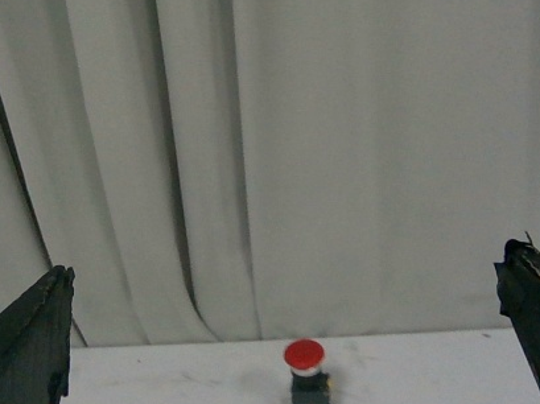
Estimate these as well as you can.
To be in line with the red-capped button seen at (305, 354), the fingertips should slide 6.8 centimetres to the right.
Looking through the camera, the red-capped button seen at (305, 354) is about 48.3 centimetres away.
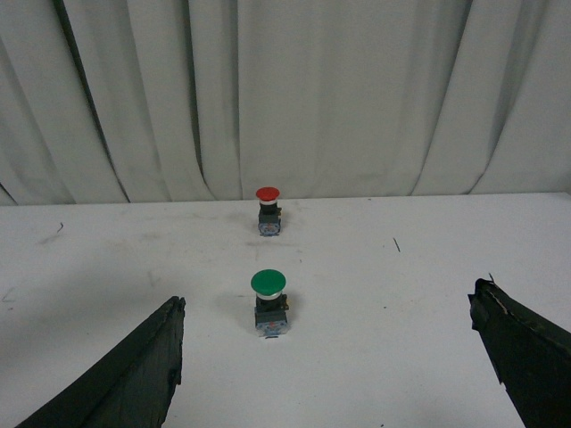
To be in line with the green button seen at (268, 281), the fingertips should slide 2.7 centimetres to the left.
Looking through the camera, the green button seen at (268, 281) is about 38.4 centimetres away.
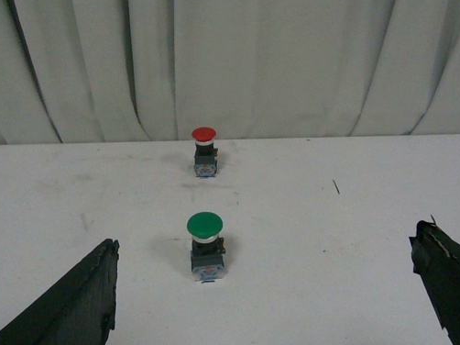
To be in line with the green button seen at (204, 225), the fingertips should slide 2.7 centimetres to the left.
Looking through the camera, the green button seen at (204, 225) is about 38.4 centimetres away.
